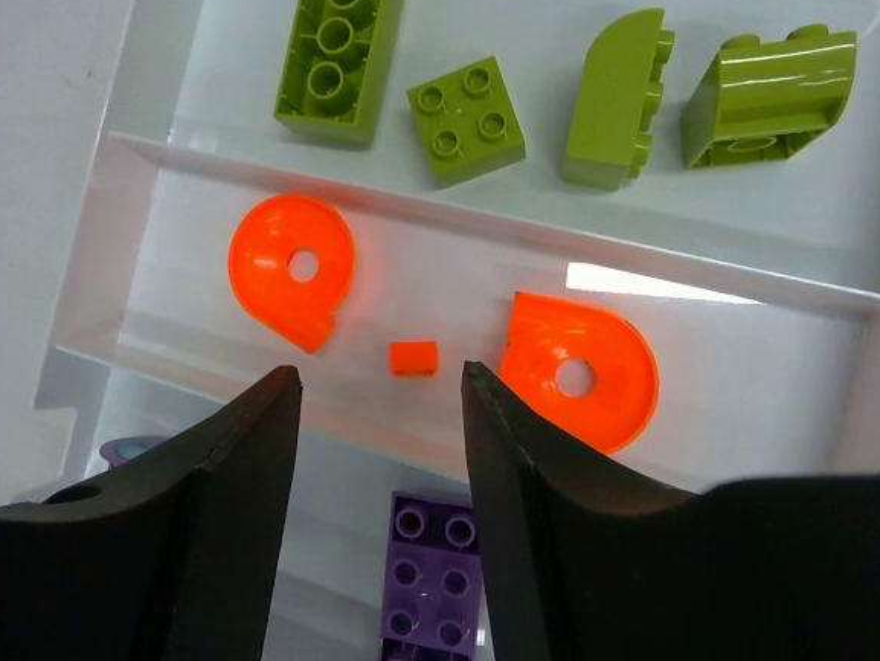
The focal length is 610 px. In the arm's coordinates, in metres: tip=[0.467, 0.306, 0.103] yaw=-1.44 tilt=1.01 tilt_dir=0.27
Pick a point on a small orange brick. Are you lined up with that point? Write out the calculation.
Small orange brick: pixel (414, 357)
Where the gripper would land if lowered straight down: (427, 375)
Error right in the picture ≈ -0.004 m
Error up in the picture ≈ 0.007 m
Picture right, in the arm's axes = (cos(yaw), sin(yaw)) = (cos(-1.44), sin(-1.44)) = (0.130, -0.991)
Picture up, in the arm's axes = (-sin(yaw), cos(yaw)) = (0.991, 0.130)
Move = error right · picture right + error up · picture up = -0.004 · (0.130, -0.991) + 0.007 · (0.991, 0.130) = (0.006, 0.005) m
New position = tip + move = (0.467, 0.306) + (0.006, 0.005) = (0.473, 0.311) m
Distance to move = √(0.006² + 0.005²) = 0.008 m
Lined up (within 0.02 m)? 0.008 < 0.02, so yes
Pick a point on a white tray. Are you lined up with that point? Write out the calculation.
White tray: pixel (764, 287)
Where the gripper would land if lowered straight down: (427, 375)
Error right in the picture ≈ 0.106 m
Error up in the picture ≈ 0.026 m
Picture right, in the arm's axes = (cos(yaw), sin(yaw)) = (cos(-1.44), sin(-1.44)) = (0.130, -0.991)
Picture up, in the arm's axes = (-sin(yaw), cos(yaw)) = (0.991, 0.130)
Move = error right · picture right + error up · picture up = 0.106 · (0.130, -0.991) + 0.026 · (0.991, 0.130) = (0.040, -0.102) m
New position = tip + move = (0.467, 0.306) + (0.040, -0.102) = (0.507, 0.204) m
Distance to move = √(0.040² + (-0.102)²) = 0.110 m
Lined up (within 0.02 m)? 0.110 ≥ 0.02, so no
